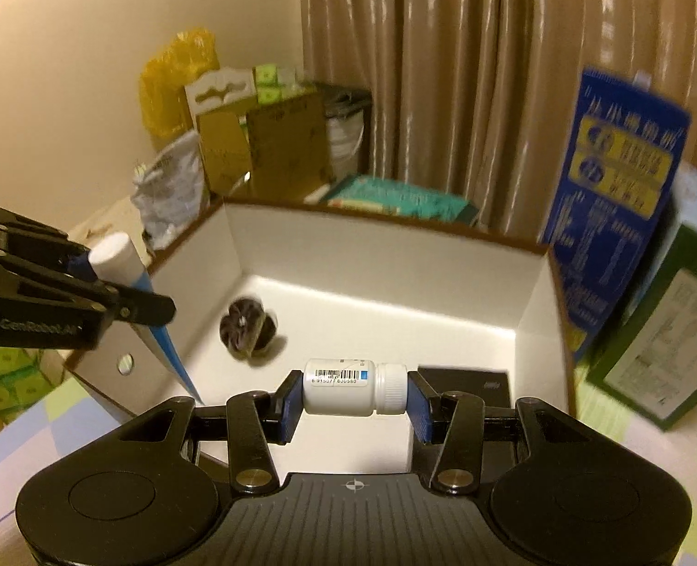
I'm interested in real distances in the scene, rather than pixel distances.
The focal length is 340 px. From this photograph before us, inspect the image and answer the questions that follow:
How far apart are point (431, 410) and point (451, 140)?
1.31m

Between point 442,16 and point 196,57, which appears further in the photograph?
point 196,57

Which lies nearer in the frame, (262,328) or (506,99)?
(262,328)

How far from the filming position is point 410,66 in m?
1.14

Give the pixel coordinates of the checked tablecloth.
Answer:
(33,429)

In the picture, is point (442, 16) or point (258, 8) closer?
point (442, 16)

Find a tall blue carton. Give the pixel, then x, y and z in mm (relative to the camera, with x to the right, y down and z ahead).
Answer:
(618, 199), at (200, -65, 193)

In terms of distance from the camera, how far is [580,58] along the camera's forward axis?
29.29 inches

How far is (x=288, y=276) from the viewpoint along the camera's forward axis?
1.280ft

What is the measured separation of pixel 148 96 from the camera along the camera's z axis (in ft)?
3.46

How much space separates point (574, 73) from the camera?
0.79 m

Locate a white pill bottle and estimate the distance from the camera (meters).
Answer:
(351, 386), 0.127 meters

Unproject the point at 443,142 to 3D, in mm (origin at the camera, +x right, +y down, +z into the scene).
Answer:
(382, -576, 1284)

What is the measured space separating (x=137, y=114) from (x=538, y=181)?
162.9 centimetres

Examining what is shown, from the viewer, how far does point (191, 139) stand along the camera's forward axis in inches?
34.09

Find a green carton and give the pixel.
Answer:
(668, 328)

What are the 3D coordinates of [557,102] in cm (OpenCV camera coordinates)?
(69.2, -61.1, 87.7)

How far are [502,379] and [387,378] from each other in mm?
164

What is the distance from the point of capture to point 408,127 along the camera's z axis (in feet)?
4.34

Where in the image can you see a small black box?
(466, 383)

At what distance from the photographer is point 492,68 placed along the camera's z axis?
930mm

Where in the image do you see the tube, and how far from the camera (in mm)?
(119, 259), 139 mm

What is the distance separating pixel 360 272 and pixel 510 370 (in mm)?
180
